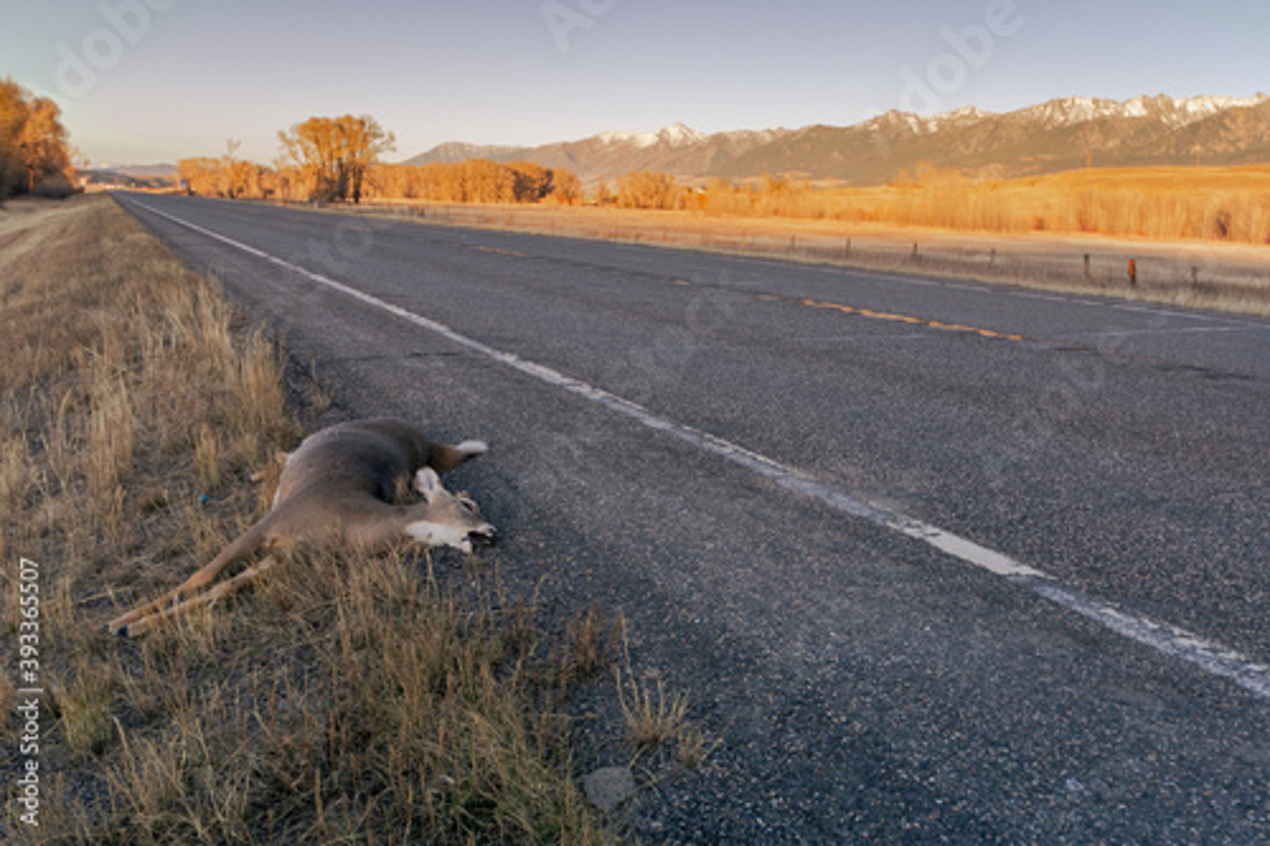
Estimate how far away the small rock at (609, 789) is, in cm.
229.1
